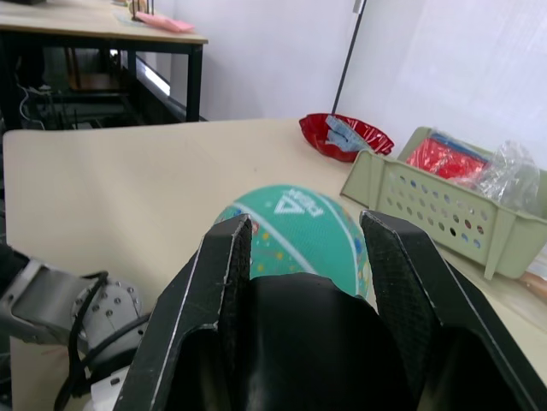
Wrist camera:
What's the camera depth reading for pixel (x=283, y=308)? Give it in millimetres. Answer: 71
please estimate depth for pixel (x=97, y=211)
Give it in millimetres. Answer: 500
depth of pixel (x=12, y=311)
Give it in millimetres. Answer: 258
